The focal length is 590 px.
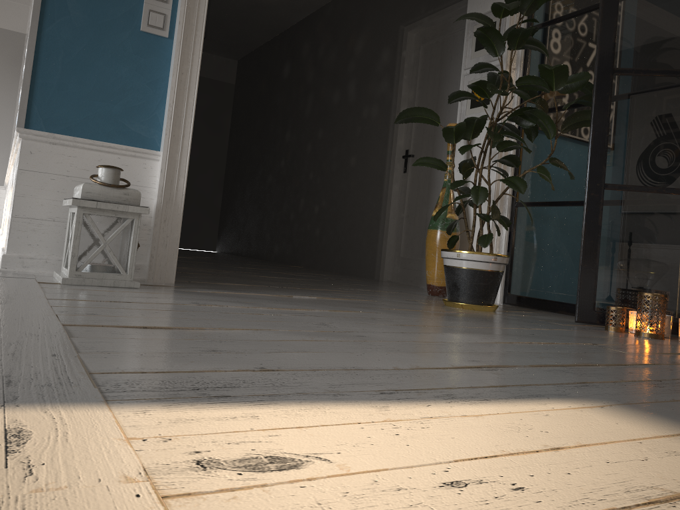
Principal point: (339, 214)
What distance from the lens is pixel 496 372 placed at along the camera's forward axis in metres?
1.32

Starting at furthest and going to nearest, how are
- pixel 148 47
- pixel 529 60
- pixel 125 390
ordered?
pixel 529 60, pixel 148 47, pixel 125 390

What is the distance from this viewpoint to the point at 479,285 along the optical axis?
2973mm

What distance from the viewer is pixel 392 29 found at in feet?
17.9

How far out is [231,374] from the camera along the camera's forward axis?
103cm

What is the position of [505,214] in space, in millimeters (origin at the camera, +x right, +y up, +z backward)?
(1059, 0, -3754)

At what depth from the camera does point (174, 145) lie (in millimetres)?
2707

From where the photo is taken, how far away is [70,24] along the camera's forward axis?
99.0 inches

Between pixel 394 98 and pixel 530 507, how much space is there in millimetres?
4904

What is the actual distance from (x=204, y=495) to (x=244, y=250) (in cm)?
754

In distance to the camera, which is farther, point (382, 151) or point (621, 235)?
point (382, 151)

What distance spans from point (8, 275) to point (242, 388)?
176cm

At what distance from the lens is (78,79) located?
2.53 metres

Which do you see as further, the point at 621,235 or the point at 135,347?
the point at 621,235

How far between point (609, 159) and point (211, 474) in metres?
2.65

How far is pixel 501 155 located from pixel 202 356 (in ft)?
9.79

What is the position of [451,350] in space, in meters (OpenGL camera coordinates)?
(0.30, -0.36, -1.56)

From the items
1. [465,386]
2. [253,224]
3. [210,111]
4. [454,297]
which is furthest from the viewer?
[210,111]

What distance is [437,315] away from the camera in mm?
2494

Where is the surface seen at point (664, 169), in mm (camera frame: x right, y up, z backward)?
(1497, 212, -2711)

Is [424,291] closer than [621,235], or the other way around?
[621,235]

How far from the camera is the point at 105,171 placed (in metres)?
2.36

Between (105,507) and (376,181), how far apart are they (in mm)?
4934
